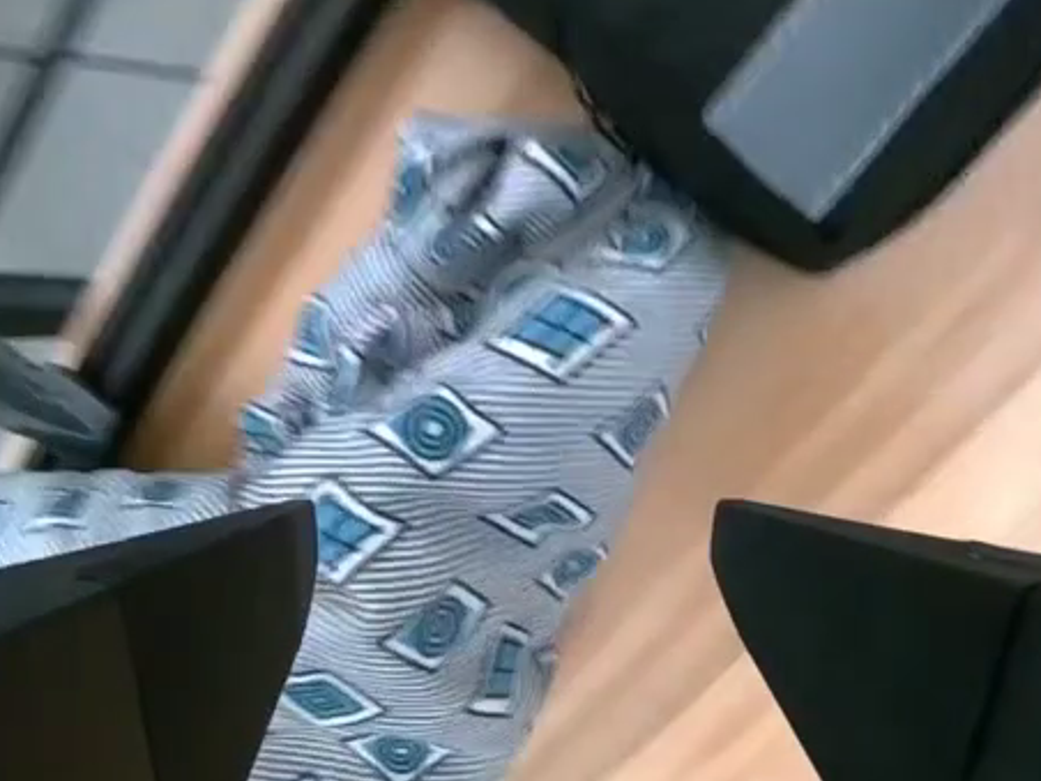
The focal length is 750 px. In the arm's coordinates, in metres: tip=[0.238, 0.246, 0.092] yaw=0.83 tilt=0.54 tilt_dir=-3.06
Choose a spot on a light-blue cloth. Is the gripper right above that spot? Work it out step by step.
Light-blue cloth: at (461, 413)
Where the gripper would land: (583, 511)
Gap right in the picture ≈ -0.015 m
Gap up in the picture ≈ 0.018 m
Picture right, in the arm's axes = (cos(yaw), sin(yaw)) = (cos(0.83), sin(0.83)) = (0.675, 0.738)
Picture up, in the arm's axes = (-sin(yaw), cos(yaw)) = (-0.738, 0.675)
Move = gap right × picture right + gap up × picture up = -0.015 × (0.675, 0.738) + 0.018 × (-0.738, 0.675) = (-0.023, 0.001) m
Goal = tip + move = (0.238, 0.246) + (-0.023, 0.001) = (0.215, 0.247) m
Distance to move = √((-0.023)² + 0.001²) = 0.023 m
Lined up (within 0.02 m)? 0.023 ≥ 0.02, so no
